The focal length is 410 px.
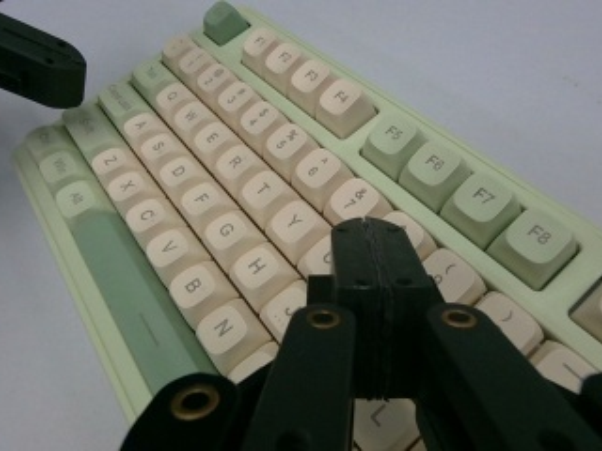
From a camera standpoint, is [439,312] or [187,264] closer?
[439,312]

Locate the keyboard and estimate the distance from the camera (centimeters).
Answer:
[239, 188], 15.3 centimeters

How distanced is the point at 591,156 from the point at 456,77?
2.97 inches

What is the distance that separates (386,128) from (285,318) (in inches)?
2.90

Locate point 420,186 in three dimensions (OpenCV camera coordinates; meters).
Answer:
(0.039, -0.013, 0.131)

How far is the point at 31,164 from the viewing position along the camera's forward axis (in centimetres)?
19.4

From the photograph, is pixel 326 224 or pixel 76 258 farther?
pixel 76 258

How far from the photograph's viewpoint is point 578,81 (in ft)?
0.610

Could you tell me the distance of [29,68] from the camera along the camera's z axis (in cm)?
16.3

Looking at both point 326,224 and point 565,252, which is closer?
point 565,252

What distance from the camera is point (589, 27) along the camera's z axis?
0.204m

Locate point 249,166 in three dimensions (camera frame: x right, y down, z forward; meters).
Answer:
(-0.019, -0.022, 0.155)

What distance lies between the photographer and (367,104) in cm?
15.5

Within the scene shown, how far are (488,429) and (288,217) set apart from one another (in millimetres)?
98

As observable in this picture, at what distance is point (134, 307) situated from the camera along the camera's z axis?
0.445 ft

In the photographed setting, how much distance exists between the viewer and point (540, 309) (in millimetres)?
107

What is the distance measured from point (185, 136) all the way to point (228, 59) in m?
0.052

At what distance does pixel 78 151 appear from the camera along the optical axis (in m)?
0.191
